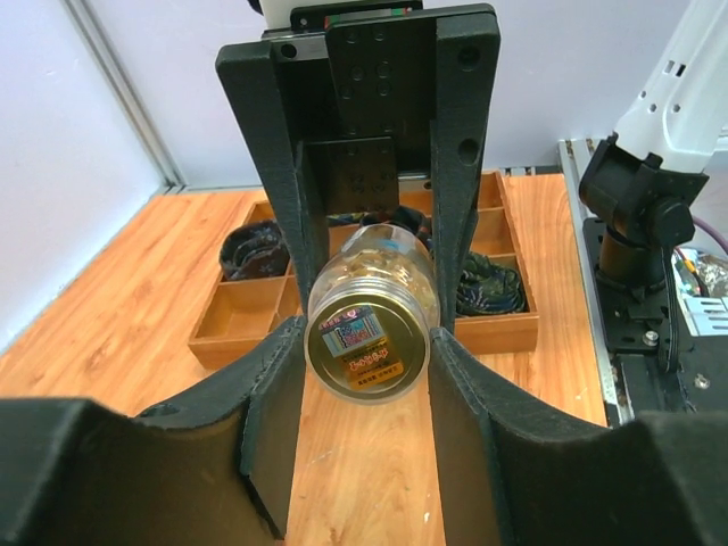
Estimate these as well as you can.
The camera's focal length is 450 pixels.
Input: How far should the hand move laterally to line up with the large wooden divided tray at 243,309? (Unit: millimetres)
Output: left 157
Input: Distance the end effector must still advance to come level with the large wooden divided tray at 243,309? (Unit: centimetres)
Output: 22.8
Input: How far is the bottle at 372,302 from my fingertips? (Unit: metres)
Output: 0.019
